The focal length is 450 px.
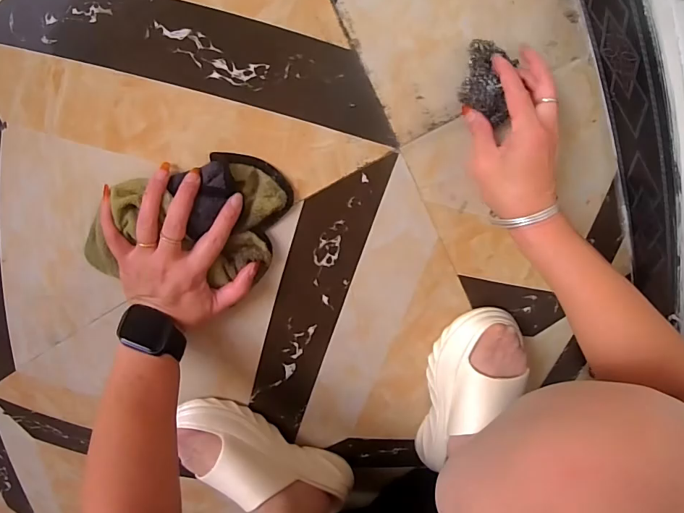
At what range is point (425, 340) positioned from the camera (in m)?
0.486

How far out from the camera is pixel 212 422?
444 millimetres

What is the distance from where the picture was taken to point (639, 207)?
41.8 cm

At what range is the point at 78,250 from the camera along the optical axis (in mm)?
368

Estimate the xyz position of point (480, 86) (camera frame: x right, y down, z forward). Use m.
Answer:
(0.110, -0.136, 0.327)

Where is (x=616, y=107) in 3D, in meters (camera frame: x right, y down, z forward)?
(0.273, -0.146, 0.364)

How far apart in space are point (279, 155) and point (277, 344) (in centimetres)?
19.4

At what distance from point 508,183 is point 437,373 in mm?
254

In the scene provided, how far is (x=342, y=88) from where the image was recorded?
34.0 centimetres

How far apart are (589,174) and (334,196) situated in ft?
0.894

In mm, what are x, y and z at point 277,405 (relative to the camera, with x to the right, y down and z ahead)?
(-77, 171, 490)

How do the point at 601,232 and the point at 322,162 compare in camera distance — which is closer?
the point at 322,162

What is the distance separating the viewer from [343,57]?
1.077 feet

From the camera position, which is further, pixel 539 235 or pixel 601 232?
pixel 601 232

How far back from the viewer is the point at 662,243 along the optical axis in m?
0.404

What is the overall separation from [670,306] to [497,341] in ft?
0.777

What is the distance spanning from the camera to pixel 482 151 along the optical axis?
332 millimetres

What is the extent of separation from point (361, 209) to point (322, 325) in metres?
0.129

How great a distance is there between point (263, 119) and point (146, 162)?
107mm

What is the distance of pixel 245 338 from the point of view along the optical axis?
43.8 cm
